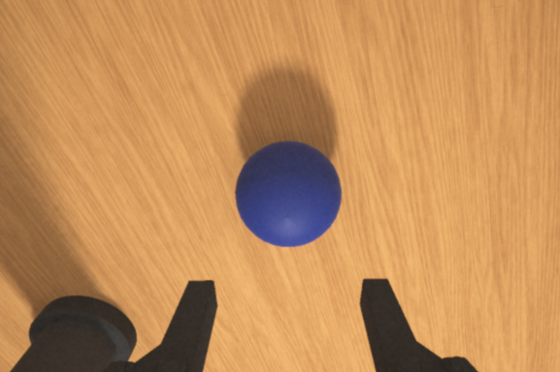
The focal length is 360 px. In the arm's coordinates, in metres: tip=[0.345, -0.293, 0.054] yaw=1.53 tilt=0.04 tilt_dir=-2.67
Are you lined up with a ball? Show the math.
Ball: pixel (288, 194)
Where the gripper would land: (290, 210)
Error right in the picture ≈ -0.001 m
Error up in the picture ≈ 0.009 m
Picture right, in the arm's axes = (cos(yaw), sin(yaw)) = (cos(1.53), sin(1.53)) = (0.041, 0.999)
Picture up, in the arm's axes = (-sin(yaw), cos(yaw)) = (-0.999, 0.041)
Move = error right * picture right + error up * picture up = -0.001 * (0.041, 0.999) + 0.009 * (-0.999, 0.041) = (-0.009, -0.001) m
New position = tip + move = (0.345, -0.293) + (-0.009, -0.001) = (0.336, -0.294) m
Distance to move = sqrt((-0.009)^2 + (-0.001)^2) = 0.009 m
Lined up (within 0.02 m)? 0.009 < 0.02, so yes
